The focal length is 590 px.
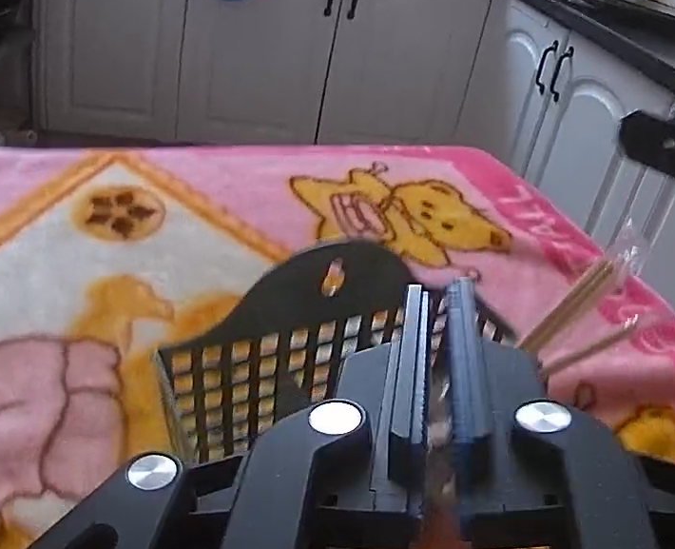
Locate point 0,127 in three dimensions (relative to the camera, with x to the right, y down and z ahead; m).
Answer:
(-0.905, -0.337, 1.333)

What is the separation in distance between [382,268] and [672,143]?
0.503ft

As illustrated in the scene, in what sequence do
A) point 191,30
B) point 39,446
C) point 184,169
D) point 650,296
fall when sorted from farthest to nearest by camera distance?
point 191,30 > point 184,169 > point 650,296 > point 39,446

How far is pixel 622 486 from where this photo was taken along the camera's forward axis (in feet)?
0.203

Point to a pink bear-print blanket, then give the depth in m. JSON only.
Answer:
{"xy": [31, 284], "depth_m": 0.430}

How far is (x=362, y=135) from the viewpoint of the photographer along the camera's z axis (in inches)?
66.56

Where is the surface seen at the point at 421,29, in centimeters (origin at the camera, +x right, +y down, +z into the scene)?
(22.2, -66.8, 149.2)

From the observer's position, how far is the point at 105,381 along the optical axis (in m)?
0.374

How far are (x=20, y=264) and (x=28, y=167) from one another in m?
0.162

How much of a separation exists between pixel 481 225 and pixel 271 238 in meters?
0.231

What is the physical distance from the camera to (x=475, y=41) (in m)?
1.526

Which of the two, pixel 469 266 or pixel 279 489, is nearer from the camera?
pixel 279 489

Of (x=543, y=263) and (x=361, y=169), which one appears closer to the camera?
(x=543, y=263)

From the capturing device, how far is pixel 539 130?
4.056 ft

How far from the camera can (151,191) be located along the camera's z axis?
0.565 meters

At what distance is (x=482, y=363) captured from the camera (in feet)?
0.306

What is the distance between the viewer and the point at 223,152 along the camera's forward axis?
2.158 ft

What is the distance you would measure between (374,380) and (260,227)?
1.532 ft
